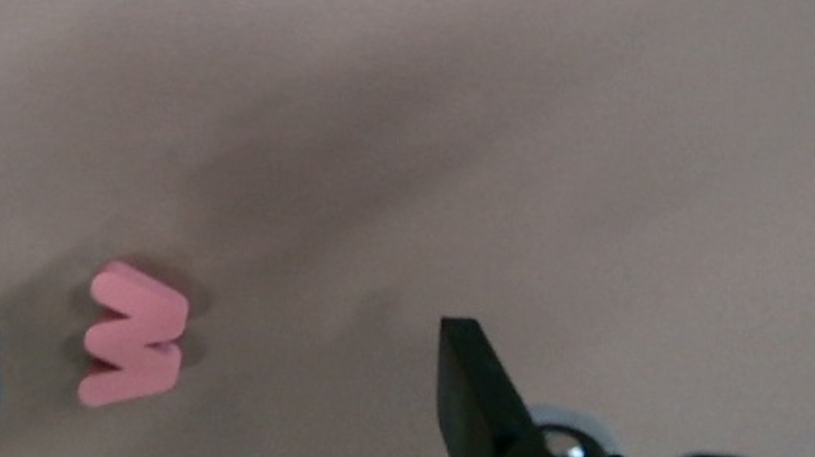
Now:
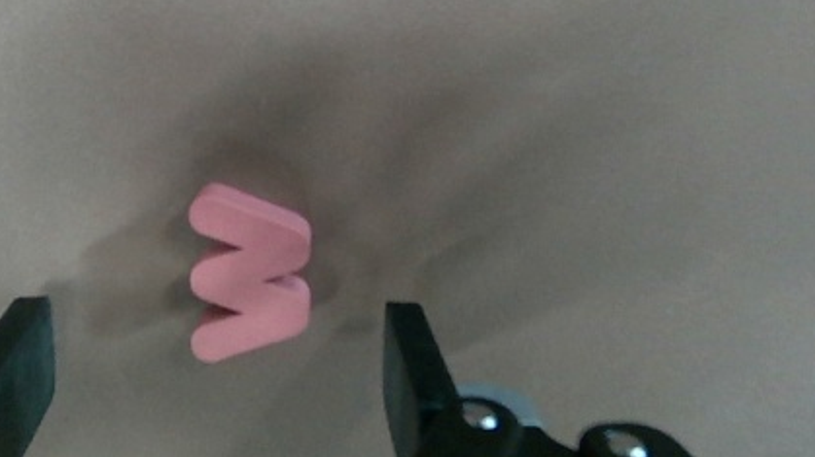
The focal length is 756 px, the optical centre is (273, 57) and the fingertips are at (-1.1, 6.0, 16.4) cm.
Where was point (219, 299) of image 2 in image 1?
[106, 356]
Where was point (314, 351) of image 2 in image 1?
[179, 404]
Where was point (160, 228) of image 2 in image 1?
[65, 293]
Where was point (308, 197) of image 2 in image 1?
[190, 281]
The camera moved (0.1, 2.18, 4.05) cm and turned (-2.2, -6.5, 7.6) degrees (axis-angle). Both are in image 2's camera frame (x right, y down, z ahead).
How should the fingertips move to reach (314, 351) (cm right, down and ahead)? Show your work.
Same point in image 1: (179, 404)
Lens distortion: small, but there's too little parallax to triangulate reliably
Estimated depth ≈ 16.1 cm
Right of the camera = (x − centre x) × depth / focal length = (314 − 273) × 16.1 / 756 = 0.9 cm
Down from the camera = (y − centre y) × depth / focal length = (351 − 57) × 16.1 / 756 = 6.3 cm
Offset = (right, down, depth) − fingertips = (0.9, 6.3, 16.1) − (-1.1, 6.0, 16.4) = (2.0, 0.3, -0.3) cm
Between the fingers? yes
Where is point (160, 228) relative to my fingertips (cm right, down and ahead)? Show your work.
Same point in image 1: (65, 293)
Lens distortion: small
Without the rotation = (65, 293) rotated by (2.2, 6.5, -7.6) degrees = (186, 276)
Parallax in y = 276 − 228 = 48 px
Pixels from centre = 276 − 57 = 219 px
Depth = (focal length × move down − pixels from centre × move ahead) / parallax = (756 × 2.18 − 219 × 4.05) / 48 = (1648.08 − 886.95) / 48 = 761.13 / 48 = 15.9 cm
Right of the camera = (x − centre x) × depth / focal length = (160 − 273) × 15.9 / 756 = -2.4 cm
Down from the camera = (y − centre y) × depth / focal length = (228 − 57) × 15.9 / 756 = 3.6 cm
Offset = (right, down, depth) − fingertips = (-2.4, 3.6, 15.9) − (-1.1, 6.0, 16.4) = (-1.3, -2.4, -0.5) cm
Between the fingers? no
